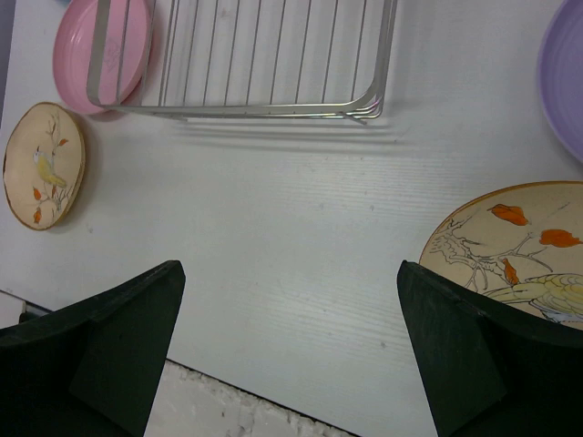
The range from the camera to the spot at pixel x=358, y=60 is 36 centimeters.
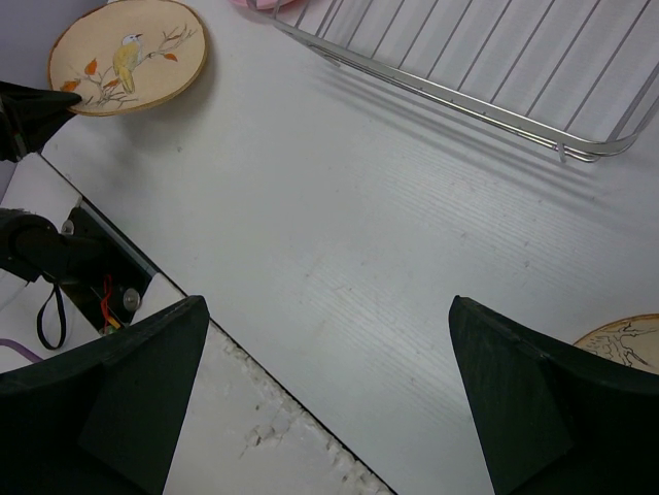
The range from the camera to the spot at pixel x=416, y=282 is 35 centimeters.
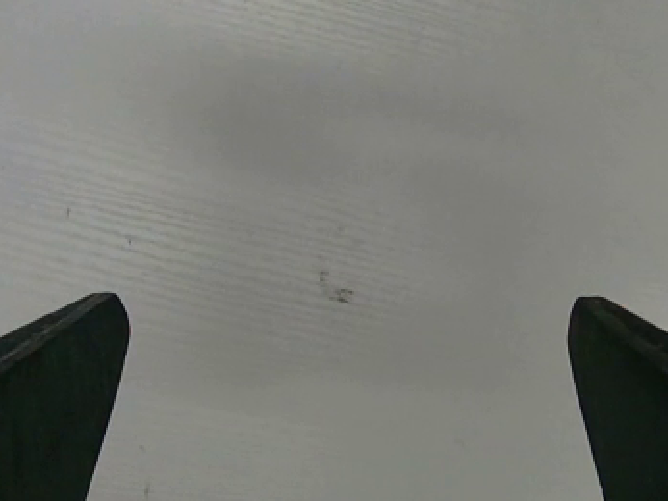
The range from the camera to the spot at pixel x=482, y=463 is 33 centimeters.
